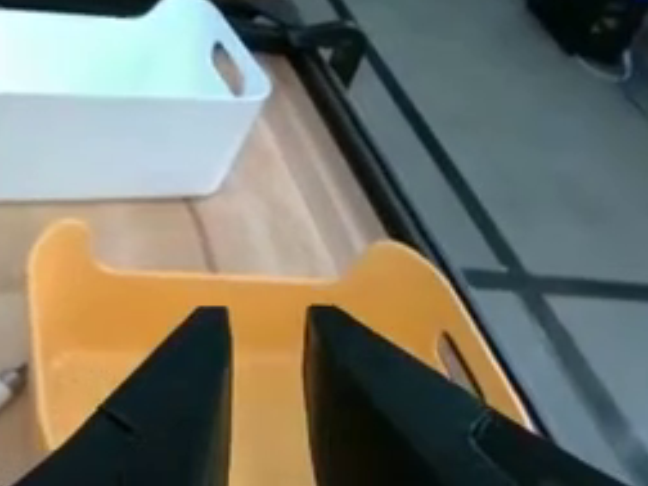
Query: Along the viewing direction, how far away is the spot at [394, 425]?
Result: 3.0 inches.
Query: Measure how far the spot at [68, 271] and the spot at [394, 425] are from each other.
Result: 12.3 inches.
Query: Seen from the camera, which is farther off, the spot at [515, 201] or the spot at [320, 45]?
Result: The spot at [515, 201].
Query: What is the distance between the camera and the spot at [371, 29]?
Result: 122.6 inches.
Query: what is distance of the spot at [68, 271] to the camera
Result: 14.4 inches.
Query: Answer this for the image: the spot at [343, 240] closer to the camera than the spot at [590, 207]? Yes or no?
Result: Yes.
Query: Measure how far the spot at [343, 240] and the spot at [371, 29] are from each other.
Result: 105.6 inches.
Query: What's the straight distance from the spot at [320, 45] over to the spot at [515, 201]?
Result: 72.1 inches.
